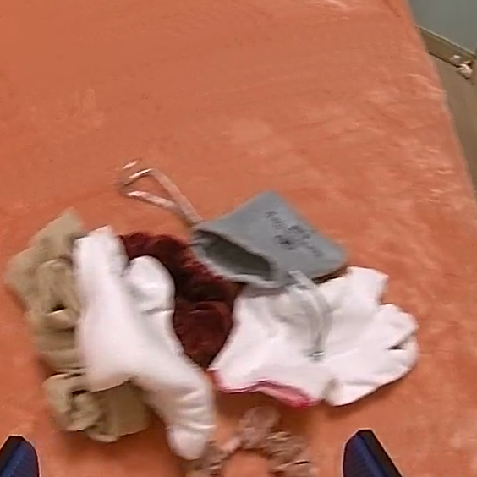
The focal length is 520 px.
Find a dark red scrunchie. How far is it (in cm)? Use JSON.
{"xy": [199, 293], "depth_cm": 28.6}
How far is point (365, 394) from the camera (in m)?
0.282
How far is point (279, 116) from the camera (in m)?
0.413
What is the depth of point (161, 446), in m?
0.257
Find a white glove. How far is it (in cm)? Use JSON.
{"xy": [332, 343], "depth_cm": 29.3}
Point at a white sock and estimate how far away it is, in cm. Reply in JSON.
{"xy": [139, 343], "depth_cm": 20.8}
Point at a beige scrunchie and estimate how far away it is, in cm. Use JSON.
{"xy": [51, 335], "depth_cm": 23.3}
